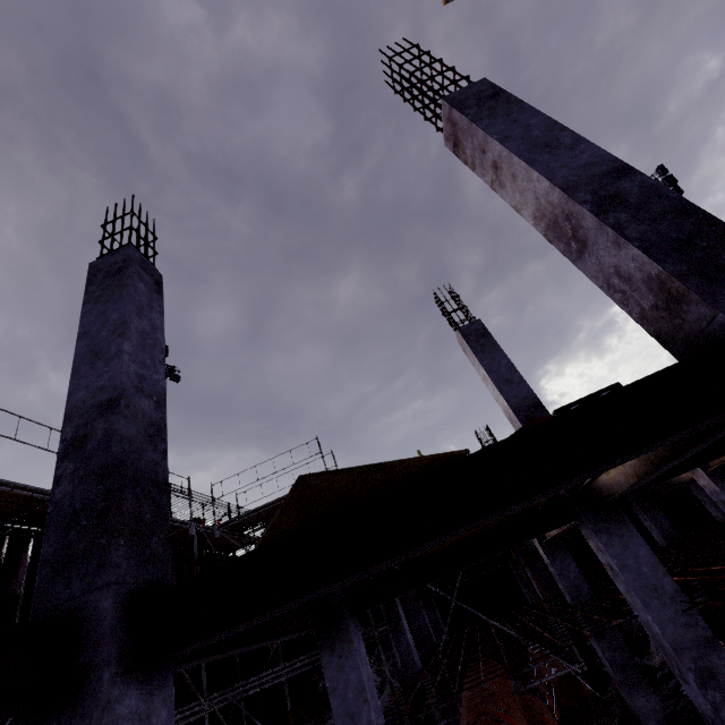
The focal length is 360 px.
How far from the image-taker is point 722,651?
16.3 ft

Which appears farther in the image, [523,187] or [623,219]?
[523,187]

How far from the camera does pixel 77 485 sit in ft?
9.62

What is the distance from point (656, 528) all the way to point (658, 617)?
1117 cm

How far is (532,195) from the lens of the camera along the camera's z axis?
12.0 ft

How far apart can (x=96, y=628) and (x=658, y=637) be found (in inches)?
282

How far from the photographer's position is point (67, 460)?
3094mm

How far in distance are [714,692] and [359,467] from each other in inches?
262

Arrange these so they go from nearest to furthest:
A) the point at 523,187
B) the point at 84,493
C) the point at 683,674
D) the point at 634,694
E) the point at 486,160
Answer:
the point at 84,493, the point at 523,187, the point at 486,160, the point at 683,674, the point at 634,694

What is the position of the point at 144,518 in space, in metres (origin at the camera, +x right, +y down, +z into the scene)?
(-1.79, 1.28, 2.97)

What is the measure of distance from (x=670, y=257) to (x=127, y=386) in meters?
4.66

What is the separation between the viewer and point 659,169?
21.9 metres

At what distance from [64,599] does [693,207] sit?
17.7 feet

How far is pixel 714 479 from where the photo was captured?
1001 centimetres

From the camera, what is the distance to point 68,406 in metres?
3.44

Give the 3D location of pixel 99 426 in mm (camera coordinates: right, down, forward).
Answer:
(-2327, 566, 3203)

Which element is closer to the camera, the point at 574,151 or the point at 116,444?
the point at 116,444

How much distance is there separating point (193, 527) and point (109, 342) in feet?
27.2

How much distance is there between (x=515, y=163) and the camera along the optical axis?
3705 mm

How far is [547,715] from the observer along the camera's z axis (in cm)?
863

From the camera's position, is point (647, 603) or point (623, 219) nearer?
point (623, 219)

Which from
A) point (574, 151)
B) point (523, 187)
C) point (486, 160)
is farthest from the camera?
point (486, 160)

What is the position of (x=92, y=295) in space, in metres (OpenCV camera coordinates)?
(-3.22, -0.80, 4.32)
